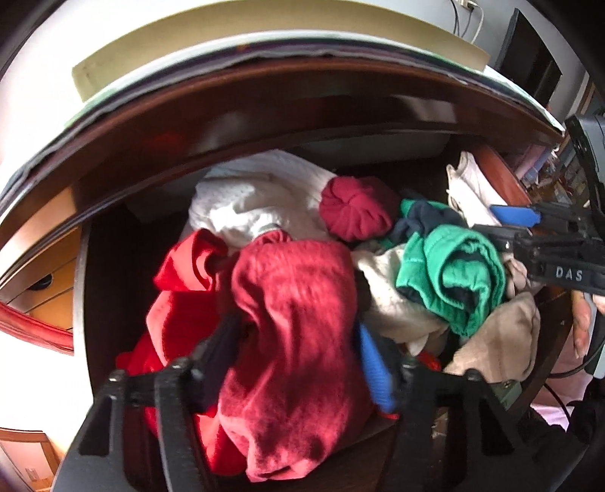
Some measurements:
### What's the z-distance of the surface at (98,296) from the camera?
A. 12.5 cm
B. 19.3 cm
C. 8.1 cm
A.

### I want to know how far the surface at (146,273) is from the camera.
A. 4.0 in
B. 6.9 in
B.

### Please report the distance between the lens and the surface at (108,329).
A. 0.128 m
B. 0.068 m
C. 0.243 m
A.

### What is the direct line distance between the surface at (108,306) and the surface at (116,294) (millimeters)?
14 mm

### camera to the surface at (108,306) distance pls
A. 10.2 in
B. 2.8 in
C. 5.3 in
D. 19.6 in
C.

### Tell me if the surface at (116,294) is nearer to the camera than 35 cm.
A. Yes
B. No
A.

